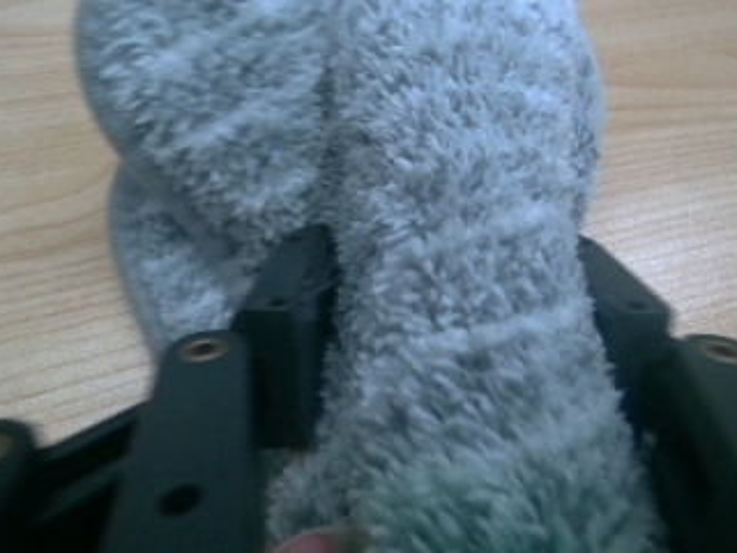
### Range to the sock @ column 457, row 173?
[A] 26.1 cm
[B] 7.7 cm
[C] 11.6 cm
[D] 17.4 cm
B

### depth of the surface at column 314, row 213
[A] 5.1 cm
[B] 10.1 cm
B

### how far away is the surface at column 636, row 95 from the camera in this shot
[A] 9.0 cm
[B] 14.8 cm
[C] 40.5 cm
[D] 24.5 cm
B

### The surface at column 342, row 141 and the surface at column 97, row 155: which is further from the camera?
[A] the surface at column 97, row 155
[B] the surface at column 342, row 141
A

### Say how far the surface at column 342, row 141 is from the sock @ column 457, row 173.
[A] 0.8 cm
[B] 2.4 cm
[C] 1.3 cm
B

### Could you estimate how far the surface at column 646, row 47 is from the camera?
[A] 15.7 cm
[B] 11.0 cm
A

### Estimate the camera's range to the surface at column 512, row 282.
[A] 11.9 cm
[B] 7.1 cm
B

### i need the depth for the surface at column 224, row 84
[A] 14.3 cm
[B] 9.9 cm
B

